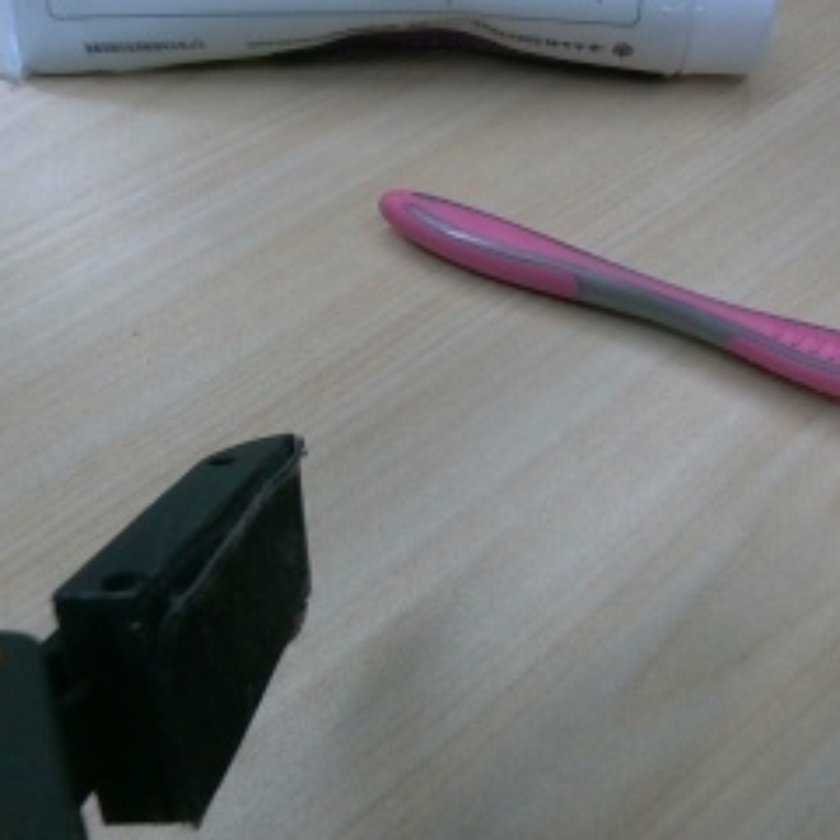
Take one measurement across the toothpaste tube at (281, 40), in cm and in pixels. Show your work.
Physical size ≈ 19.7 cm
Opposite edges: (1, 40), (768, 40)
Apparent size = 768 - 1 = 767 px
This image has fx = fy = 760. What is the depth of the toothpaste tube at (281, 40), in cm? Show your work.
Depth = focal length * physical size / apparent size = 760 * 19.7 / 767 = 19.5 cm
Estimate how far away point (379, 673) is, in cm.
12.1
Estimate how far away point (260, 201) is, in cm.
17.5
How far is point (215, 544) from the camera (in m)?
0.07
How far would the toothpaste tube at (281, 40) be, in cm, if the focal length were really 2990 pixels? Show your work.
Depth = focal length * physical size / apparent size = 2990 * 19.7 / 767 = 76.8 cm
